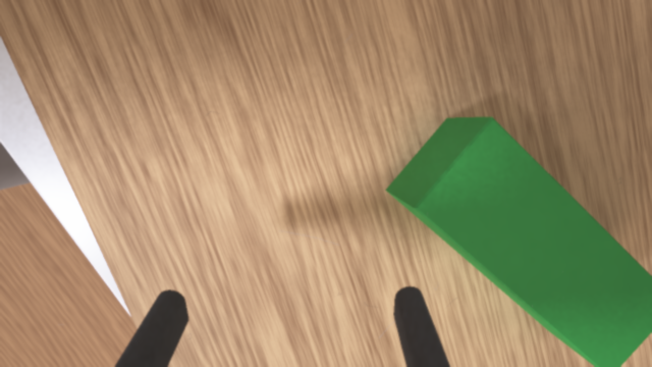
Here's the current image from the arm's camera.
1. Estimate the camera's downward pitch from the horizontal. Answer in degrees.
78°
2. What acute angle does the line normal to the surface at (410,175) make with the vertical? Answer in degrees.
90°
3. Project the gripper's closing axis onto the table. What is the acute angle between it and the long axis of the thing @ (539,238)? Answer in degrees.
41°
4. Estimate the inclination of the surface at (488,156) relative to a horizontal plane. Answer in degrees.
0°
